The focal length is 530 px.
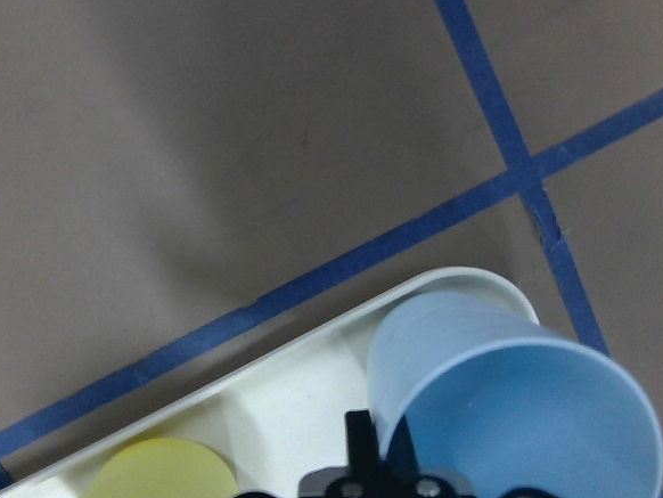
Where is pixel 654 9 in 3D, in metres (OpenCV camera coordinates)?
(0.122, -0.090, 0.199)

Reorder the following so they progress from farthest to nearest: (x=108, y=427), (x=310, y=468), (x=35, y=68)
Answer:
(x=108, y=427) → (x=35, y=68) → (x=310, y=468)

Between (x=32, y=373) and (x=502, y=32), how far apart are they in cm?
21.8

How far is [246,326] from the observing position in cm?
20.7

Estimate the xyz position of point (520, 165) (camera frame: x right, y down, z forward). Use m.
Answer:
(0.073, -0.032, 0.205)

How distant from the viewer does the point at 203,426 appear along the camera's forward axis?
0.690 feet

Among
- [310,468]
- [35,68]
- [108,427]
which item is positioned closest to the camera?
[310,468]

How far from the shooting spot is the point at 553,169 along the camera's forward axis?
8.14 inches

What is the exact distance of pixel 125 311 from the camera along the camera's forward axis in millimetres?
201

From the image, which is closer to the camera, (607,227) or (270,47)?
(270,47)

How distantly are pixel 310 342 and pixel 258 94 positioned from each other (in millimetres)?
96

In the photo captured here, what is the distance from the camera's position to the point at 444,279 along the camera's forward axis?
8.01 inches

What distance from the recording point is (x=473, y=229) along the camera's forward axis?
8.20 inches

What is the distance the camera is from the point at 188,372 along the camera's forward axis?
0.683ft

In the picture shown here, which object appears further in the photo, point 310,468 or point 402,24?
point 402,24

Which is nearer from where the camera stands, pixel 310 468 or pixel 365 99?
pixel 310 468

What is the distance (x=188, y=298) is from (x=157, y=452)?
0.189 feet

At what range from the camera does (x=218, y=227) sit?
0.20 m

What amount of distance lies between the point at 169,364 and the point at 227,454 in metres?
0.04

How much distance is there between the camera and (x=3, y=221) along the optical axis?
0.624 ft

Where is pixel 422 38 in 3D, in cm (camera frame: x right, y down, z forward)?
(3.3, -7.6, 19.2)

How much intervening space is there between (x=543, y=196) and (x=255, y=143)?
0.11 meters

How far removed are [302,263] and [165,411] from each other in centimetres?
7.7
